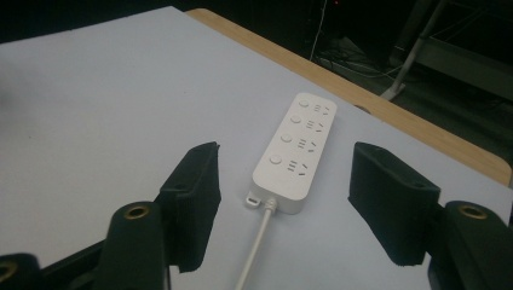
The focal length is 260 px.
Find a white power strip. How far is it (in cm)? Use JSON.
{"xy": [283, 173], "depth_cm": 30.8}
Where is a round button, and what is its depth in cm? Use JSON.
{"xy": [275, 158], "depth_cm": 32.0}
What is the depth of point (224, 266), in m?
0.261
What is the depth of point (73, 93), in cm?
41.7
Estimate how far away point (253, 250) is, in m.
0.256
